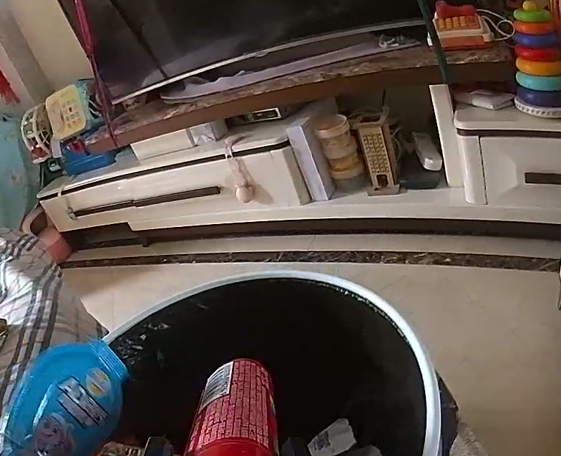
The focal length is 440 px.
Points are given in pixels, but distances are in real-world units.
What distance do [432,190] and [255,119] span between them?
20.46 inches

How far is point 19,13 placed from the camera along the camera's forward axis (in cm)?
150.4

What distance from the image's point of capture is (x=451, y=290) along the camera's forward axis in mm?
890

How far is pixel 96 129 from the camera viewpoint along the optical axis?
145.8 centimetres

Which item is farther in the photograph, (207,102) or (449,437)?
(207,102)

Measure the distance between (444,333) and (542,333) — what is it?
7.93 inches

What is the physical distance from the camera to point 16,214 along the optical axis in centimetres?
152.4

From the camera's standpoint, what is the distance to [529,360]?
2.224 ft

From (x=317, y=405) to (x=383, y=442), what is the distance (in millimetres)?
47

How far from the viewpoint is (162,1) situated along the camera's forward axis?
1182 millimetres

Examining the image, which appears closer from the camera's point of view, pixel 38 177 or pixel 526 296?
pixel 526 296

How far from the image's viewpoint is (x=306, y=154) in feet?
3.638

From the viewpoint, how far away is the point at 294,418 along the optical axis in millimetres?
260

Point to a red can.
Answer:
(232,439)

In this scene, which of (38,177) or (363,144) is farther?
(38,177)

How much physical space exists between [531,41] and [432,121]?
438mm

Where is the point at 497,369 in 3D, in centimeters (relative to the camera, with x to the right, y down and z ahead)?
(39.5, 22.5, 68.8)

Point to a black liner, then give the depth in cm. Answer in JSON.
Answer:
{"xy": [383, 370], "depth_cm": 20.9}

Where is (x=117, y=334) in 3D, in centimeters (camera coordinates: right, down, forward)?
(-9.8, 6.2, 24.8)
